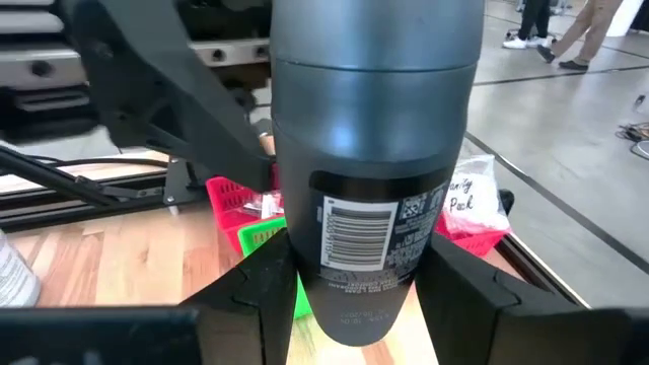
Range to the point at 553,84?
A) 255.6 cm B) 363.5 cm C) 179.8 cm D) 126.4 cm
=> B)
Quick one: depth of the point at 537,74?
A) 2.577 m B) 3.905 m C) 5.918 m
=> B)
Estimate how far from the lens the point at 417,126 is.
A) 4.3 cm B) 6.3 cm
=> B)
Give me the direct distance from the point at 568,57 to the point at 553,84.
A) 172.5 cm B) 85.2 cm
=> B)
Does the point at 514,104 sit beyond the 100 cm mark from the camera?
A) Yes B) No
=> A)
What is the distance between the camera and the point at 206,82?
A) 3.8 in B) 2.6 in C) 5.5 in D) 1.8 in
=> A)
